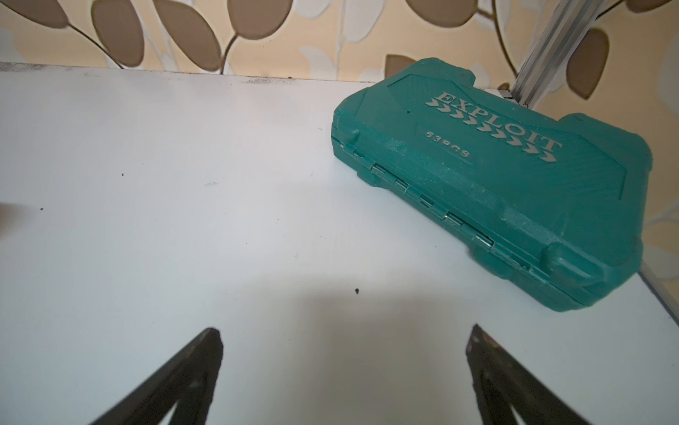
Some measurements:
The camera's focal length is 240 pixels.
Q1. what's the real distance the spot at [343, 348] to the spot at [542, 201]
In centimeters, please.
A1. Straight line: 16.4 cm.

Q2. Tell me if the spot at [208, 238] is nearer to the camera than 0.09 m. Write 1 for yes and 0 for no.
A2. 0

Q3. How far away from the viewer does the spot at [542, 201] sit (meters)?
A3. 0.164 m from the camera.

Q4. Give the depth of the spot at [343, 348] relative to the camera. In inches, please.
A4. Roughly 6.0 in.

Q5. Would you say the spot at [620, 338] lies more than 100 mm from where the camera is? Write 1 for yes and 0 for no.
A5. 1

